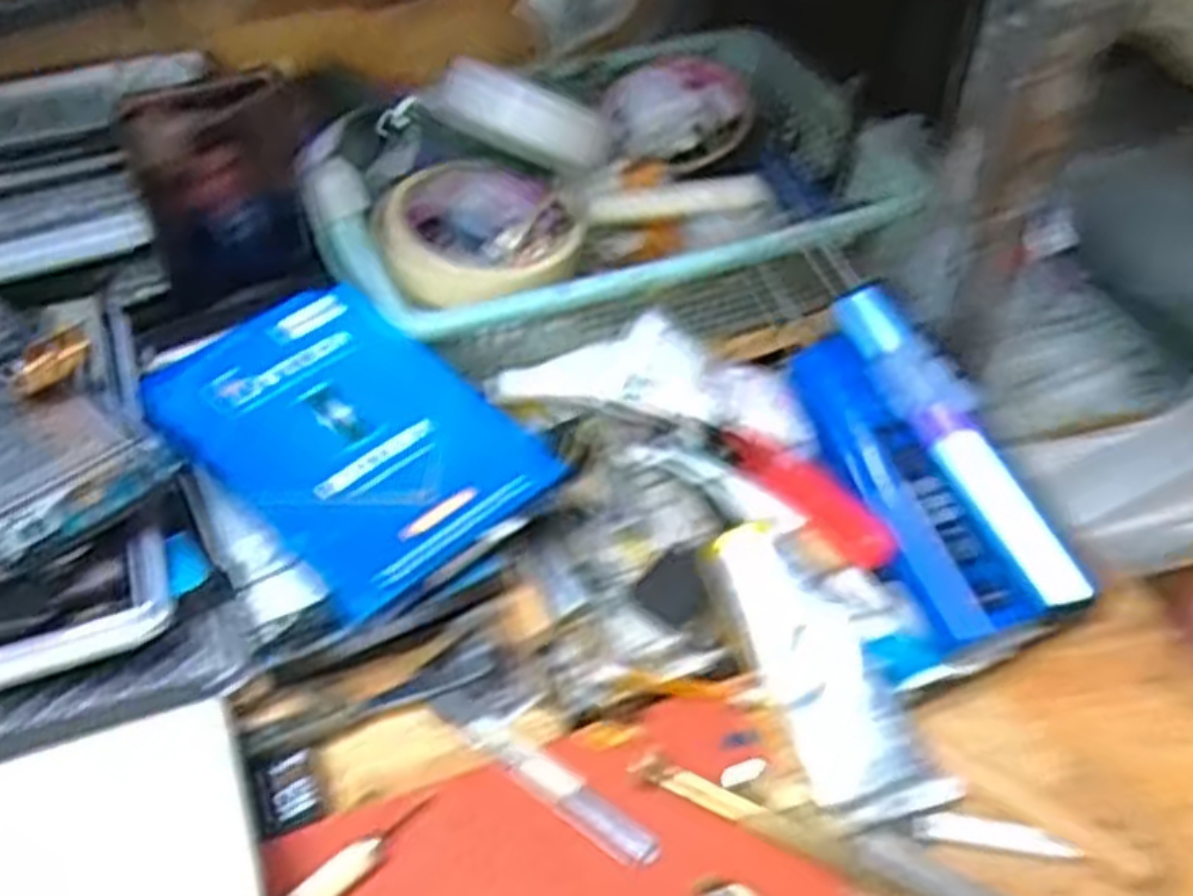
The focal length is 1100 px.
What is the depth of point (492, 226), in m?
0.514
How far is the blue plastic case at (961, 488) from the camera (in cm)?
44.3
